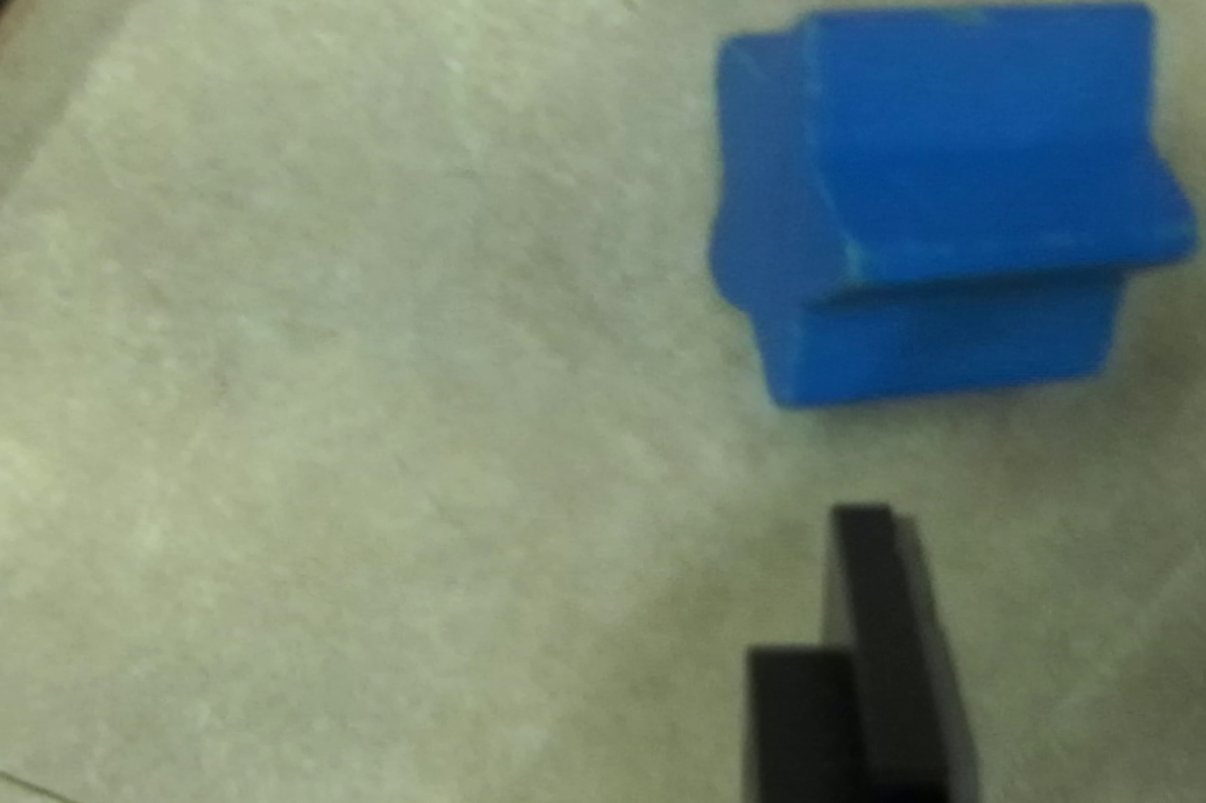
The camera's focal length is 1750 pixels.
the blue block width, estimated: 0.050 metres
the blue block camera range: 0.181 metres
